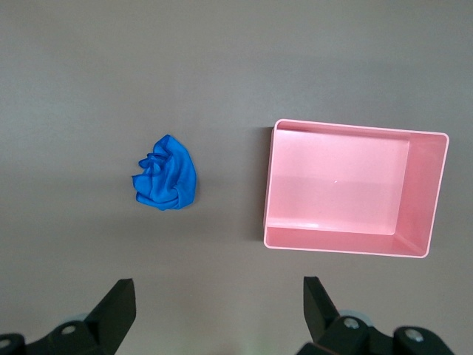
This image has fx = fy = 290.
(1) aim check on the cloth at (166, 184), tolerance 5 cm
Solution: No.
